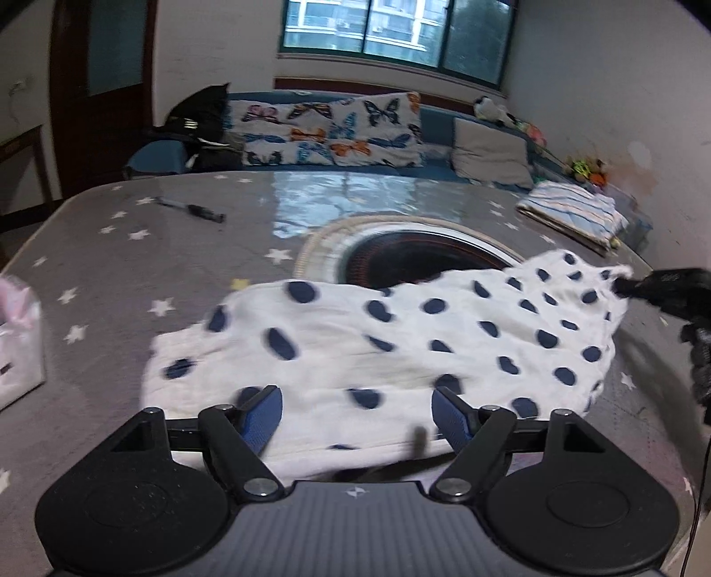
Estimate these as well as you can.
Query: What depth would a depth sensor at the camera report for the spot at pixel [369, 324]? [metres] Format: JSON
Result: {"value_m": 0.218}
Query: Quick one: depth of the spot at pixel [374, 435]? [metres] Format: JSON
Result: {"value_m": 0.151}
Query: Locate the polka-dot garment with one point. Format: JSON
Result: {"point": [400, 337]}
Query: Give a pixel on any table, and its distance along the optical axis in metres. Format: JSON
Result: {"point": [133, 248], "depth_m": 0.310}
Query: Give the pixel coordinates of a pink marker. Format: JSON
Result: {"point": null}
